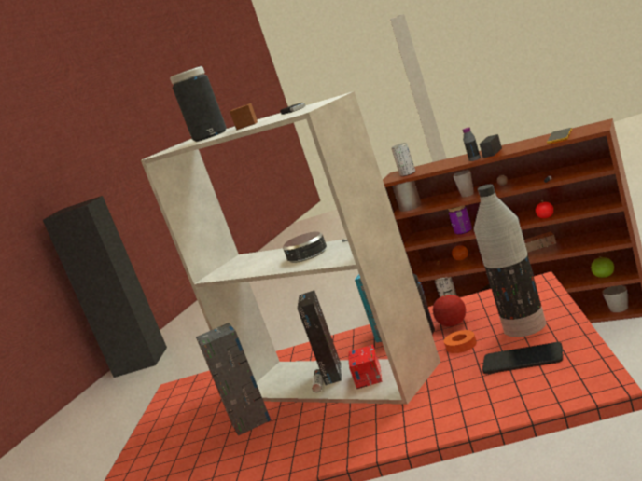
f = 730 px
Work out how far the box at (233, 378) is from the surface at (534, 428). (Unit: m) 0.59
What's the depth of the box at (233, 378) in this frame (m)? 1.45
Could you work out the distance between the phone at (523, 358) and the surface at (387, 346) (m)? 0.26
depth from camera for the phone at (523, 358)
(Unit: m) 1.37
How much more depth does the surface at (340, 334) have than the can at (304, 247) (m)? 0.38
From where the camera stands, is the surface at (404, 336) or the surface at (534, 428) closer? surface at (534, 428)
